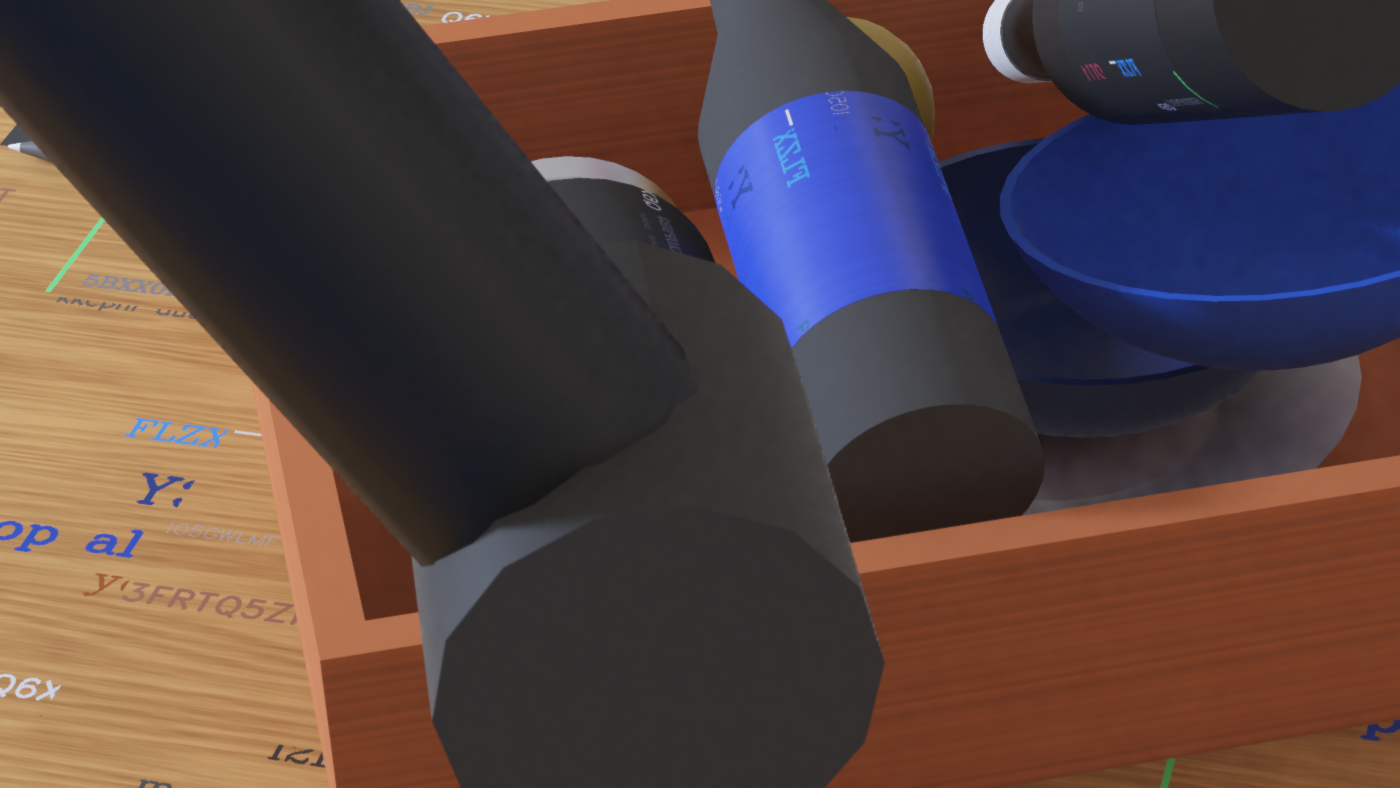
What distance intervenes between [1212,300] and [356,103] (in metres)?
0.369

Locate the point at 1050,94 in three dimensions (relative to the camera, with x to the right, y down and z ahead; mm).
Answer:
(111, -95, 1153)

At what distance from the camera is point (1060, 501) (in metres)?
1.008

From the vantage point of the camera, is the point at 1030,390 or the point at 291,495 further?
the point at 1030,390

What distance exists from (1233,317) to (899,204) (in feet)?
0.295

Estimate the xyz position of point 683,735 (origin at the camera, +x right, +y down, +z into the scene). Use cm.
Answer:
(-0.3, 6.3, 66.8)

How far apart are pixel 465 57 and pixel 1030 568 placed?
30.3cm

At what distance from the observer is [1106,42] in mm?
964

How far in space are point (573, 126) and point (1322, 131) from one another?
0.232 m

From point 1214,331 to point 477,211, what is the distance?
0.353 metres

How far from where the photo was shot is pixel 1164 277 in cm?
102.5

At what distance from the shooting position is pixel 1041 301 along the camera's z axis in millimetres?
1084

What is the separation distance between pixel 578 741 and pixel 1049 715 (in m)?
0.269

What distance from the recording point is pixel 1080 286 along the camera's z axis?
951 mm

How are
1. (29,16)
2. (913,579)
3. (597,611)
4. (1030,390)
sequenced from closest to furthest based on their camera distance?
(29,16), (597,611), (913,579), (1030,390)

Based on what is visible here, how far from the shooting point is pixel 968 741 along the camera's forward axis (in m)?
0.910

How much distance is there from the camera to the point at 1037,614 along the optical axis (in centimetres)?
89.2

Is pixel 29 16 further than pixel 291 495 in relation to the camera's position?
No

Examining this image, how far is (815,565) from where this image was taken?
2.135ft

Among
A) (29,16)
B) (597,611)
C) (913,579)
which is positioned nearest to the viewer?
(29,16)

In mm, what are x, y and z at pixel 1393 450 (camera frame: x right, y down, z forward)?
(196, 16, 1028)

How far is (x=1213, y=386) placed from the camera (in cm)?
99.5
